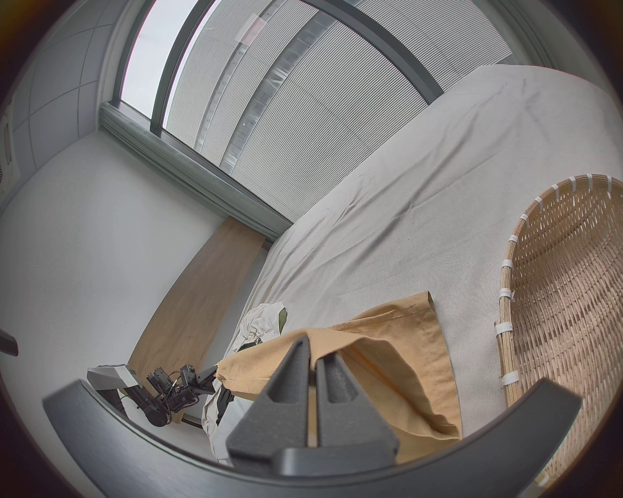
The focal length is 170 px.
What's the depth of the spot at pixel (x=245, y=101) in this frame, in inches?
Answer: 33 in
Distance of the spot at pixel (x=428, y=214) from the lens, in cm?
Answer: 30 cm
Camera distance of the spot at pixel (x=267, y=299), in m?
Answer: 0.77 m
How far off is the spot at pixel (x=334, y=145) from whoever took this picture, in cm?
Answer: 95 cm
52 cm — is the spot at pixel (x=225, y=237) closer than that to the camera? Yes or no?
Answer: No
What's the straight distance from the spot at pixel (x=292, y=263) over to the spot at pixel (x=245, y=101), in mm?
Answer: 1098 mm
